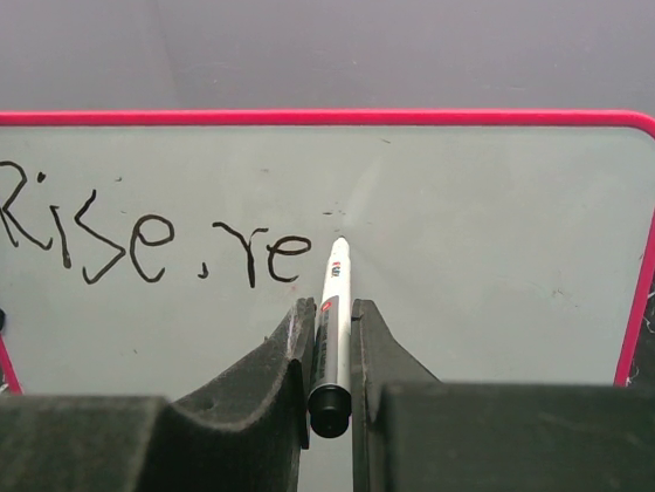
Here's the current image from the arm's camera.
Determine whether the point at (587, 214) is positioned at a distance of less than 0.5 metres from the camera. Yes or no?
Yes.

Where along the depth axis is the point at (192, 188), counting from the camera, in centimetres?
24.4

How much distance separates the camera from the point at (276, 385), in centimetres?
8.1

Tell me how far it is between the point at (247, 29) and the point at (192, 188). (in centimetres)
46.1

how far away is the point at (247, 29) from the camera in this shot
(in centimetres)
63.6

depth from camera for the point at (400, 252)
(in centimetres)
24.0

